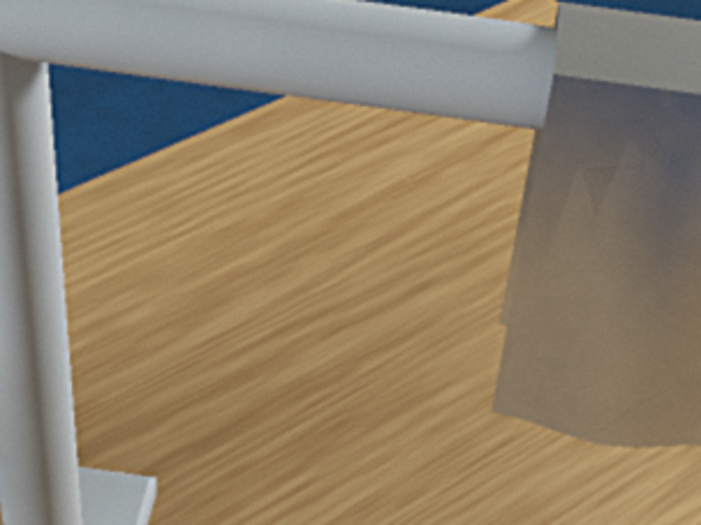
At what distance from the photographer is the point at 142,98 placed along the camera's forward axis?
209.9 centimetres

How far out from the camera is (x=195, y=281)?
68.8cm

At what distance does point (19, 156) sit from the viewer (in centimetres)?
38.1

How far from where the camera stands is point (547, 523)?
60.8cm

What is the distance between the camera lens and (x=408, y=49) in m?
0.348

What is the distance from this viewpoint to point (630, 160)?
0.352 m
